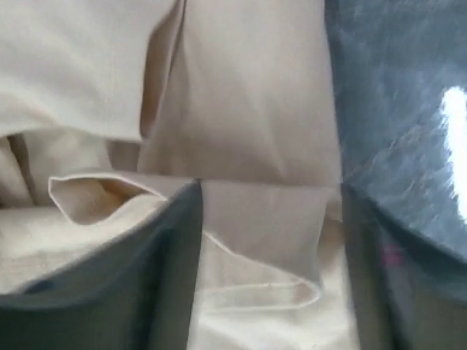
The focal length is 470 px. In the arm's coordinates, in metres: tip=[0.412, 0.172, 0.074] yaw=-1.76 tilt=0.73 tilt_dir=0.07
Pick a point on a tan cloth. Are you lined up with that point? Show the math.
Tan cloth: at (110, 37)
Spot straight below the gripper: (296, 163)
Gap right in the picture ≈ -0.080 m
Gap up in the picture ≈ 0.051 m
Picture right, in the arm's axes = (cos(yaw), sin(yaw)) = (cos(-1.76), sin(-1.76)) = (-0.188, -0.982)
Picture up, in the arm's axes = (-sin(yaw), cos(yaw)) = (0.982, -0.188)
Move = gap right · picture right + gap up · picture up = -0.080 · (-0.188, -0.982) + 0.051 · (0.982, -0.188) = (0.065, 0.069) m
Goal = tip + move = (0.412, 0.172) + (0.065, 0.069) = (0.477, 0.241) m
Length of the move = √(0.065² + 0.069²) = 0.095 m
Lined up (within 0.02 m)? 0.095 ≥ 0.02, so no
